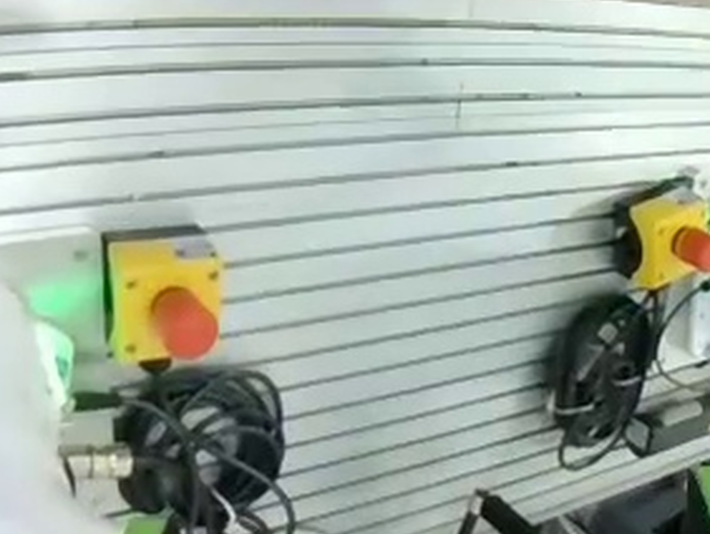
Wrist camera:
Need the farther of point 247,34 and point 386,285 from the camera.
Point 386,285.
Camera-to-point 532,167 range?
788mm.
So which is further, point 172,13 or point 278,517?
Point 278,517.
What's the camera depth reading for point 512,520?
727mm.
What's the depth of point 356,301 in this frame?
760mm.
